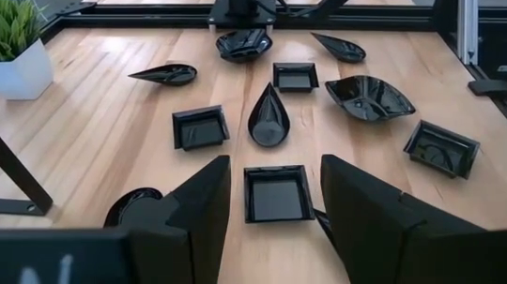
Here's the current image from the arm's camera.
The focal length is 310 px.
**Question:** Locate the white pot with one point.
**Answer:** (15,77)

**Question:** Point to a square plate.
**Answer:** (278,195)

